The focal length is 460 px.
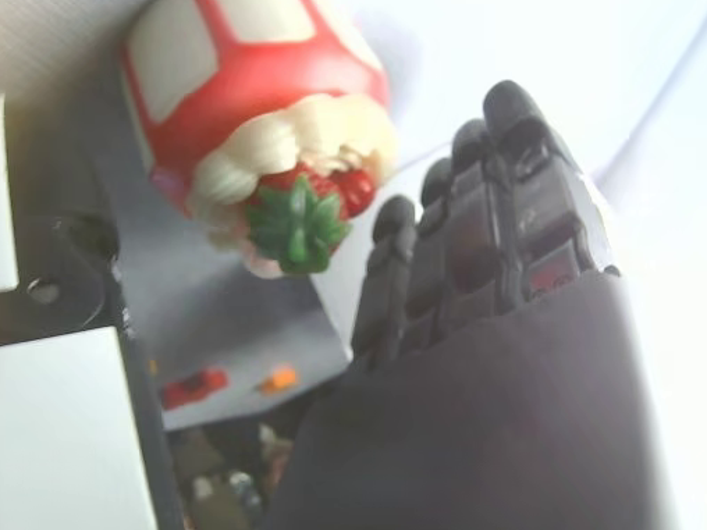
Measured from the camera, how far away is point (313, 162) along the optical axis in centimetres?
10.8

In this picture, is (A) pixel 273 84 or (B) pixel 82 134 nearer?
(A) pixel 273 84

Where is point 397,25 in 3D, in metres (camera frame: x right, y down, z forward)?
(0.015, -0.079, 0.152)

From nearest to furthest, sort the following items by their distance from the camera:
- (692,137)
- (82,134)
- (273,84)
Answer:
(273,84), (82,134), (692,137)

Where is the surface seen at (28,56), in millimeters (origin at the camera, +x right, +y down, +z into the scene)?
(-75, -49, 112)

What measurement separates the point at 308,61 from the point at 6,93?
0.249 ft

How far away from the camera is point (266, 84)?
0.100 meters

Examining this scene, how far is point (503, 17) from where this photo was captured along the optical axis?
0.556 ft

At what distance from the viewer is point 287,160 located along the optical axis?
0.103m

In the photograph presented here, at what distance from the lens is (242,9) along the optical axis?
0.342 ft

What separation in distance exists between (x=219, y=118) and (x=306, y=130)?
18 mm

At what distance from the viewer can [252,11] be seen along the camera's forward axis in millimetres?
104

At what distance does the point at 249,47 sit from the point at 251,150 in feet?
0.071

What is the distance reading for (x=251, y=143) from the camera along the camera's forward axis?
10.0 cm

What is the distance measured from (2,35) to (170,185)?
4.6 cm

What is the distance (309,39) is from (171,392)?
39.3 centimetres

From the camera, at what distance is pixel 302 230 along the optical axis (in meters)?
0.102

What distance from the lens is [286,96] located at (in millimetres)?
102

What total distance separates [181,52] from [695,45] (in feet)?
0.972

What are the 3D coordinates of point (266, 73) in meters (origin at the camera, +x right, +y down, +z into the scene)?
(-0.018, -0.041, 0.099)

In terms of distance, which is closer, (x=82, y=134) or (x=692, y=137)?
(x=82, y=134)

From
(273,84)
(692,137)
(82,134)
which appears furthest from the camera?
(692,137)
